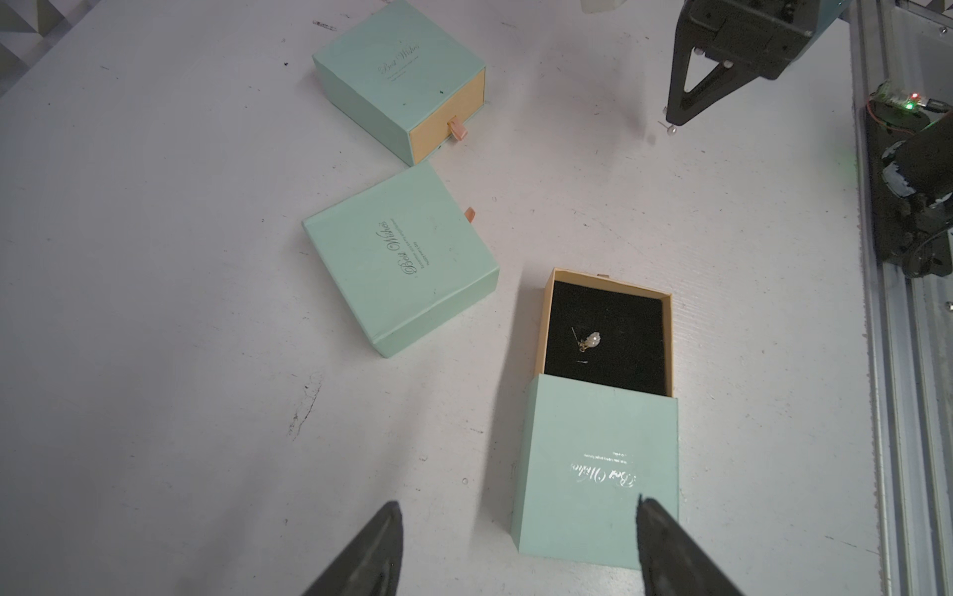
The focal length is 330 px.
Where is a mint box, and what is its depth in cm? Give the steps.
Position in the image: (398, 75)
Endpoints: (345, 32), (452, 118)
Size in the image = sqrt((452 - 345)**2 + (118 - 32)**2) = 137 px
Actual size ~ 9.7 cm
Depth = focal length * actual size / size in the image = 330 * 9.7 / 137 = 23.4 cm
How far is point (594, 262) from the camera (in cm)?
26.3
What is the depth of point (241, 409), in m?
0.202
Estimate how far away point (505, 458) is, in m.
0.215
